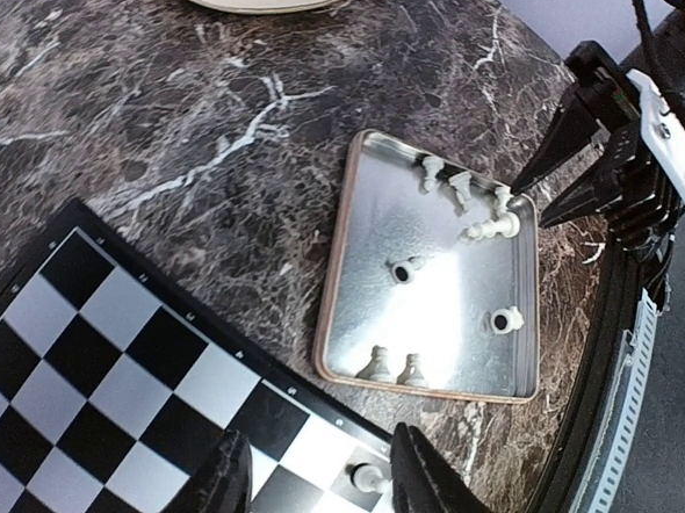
Looking at the gripper, is the pawn at (x=411, y=376) off to its left or its right?
Answer: It's right for the pawn at (x=411, y=376).
Which side would I find the metal tray at (x=434, y=316) on relative to my fingers, left or right?
Answer: Pretty sure it's right.
Where's the board at (x=99, y=384) relative to the claw, left or right?
Answer: That's left.
Tell me how far into the scene the pawn at (x=411, y=376) sits, measured from the camera.
Answer: Maybe 0.225 m.
What is the projected distance from the fingertips to the metal tray at (x=434, y=316) along the approach direction?
Answer: Estimated 0.147 m.
